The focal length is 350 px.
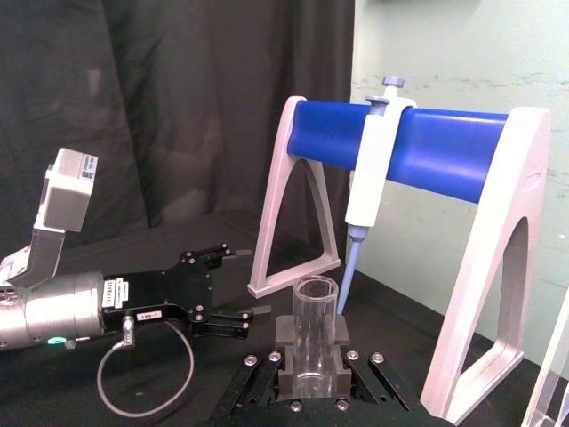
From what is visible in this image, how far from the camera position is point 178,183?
2.516 feet

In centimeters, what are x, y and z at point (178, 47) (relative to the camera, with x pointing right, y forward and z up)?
(-20.4, 67.2, 32.2)

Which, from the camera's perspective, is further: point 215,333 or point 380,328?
point 380,328

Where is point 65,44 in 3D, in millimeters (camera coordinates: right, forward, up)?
(-354, 562, 276)

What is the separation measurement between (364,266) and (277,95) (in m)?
0.537

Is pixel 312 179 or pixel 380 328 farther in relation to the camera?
pixel 312 179

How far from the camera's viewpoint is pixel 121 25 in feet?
1.980

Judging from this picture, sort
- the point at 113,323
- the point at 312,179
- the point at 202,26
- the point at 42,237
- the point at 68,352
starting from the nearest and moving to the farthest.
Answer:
1. the point at 42,237
2. the point at 113,323
3. the point at 68,352
4. the point at 312,179
5. the point at 202,26

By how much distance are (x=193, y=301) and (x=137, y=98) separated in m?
0.486

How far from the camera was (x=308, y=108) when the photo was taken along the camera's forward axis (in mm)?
433

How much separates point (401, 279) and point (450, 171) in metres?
0.688

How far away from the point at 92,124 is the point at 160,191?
0.187 m

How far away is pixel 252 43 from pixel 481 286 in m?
0.662

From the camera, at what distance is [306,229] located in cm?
97.2

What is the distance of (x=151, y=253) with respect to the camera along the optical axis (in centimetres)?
65.5

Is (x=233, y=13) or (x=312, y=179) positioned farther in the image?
(x=233, y=13)

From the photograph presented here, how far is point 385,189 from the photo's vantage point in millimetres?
872

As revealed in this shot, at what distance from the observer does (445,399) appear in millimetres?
289

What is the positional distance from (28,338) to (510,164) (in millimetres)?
392

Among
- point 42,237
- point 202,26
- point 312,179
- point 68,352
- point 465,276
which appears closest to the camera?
point 42,237

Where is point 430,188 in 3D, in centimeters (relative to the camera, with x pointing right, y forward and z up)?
(12.9, 30.6, 2.3)

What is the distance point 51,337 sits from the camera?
28.7cm

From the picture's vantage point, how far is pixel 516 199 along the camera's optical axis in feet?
0.836
